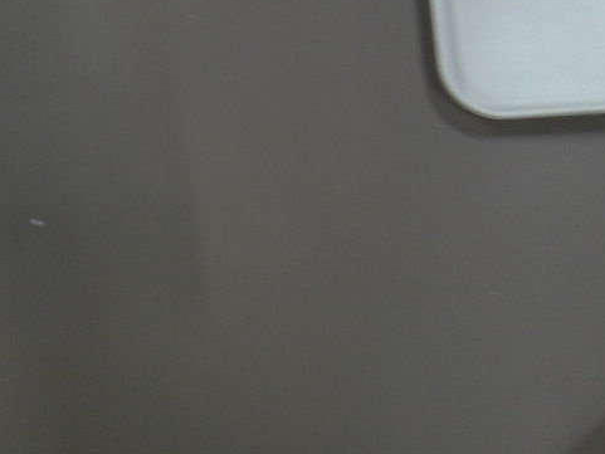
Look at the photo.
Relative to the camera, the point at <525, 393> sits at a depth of 0.32 m.
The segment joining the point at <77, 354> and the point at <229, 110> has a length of 0.17 m.
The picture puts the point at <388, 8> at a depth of 0.36 m.
